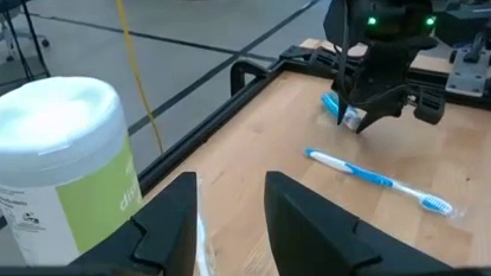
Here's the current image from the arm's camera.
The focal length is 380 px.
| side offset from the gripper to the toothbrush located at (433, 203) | right by 10 inches |
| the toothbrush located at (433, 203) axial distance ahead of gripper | 11 inches |
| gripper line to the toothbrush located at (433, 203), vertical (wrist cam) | down by 7 inches |
